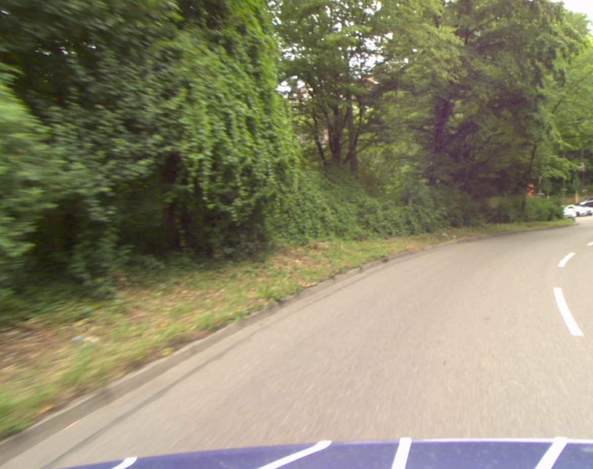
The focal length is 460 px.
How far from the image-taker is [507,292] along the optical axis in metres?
7.72

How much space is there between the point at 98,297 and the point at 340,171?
1082 cm

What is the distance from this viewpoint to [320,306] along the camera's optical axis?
7541mm

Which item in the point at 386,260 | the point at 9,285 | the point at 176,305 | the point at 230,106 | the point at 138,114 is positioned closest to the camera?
the point at 9,285

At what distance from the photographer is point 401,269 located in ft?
36.3

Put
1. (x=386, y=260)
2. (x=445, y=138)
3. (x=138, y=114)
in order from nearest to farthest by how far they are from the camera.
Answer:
(x=138, y=114) < (x=386, y=260) < (x=445, y=138)

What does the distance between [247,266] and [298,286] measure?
50.1 inches

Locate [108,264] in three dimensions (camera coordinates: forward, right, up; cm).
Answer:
(640, -217, -34)

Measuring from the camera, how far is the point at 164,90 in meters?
6.42

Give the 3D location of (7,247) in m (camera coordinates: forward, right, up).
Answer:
(4.67, -2.36, -0.10)

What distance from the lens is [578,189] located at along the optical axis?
67548 millimetres

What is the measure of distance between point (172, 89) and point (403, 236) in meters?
10.7

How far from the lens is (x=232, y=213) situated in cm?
760

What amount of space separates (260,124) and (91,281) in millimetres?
3591

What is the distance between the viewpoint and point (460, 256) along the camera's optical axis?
498 inches

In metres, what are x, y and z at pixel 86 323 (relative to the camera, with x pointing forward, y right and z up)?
(5.86, -2.19, -0.96)

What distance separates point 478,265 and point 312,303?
17.3 ft

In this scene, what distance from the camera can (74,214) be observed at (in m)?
6.42

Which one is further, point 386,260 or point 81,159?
point 386,260

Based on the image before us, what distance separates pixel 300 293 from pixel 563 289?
485 cm

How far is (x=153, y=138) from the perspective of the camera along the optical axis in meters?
6.11

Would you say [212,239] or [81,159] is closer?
[81,159]

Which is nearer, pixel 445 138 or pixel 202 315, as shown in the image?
pixel 202 315
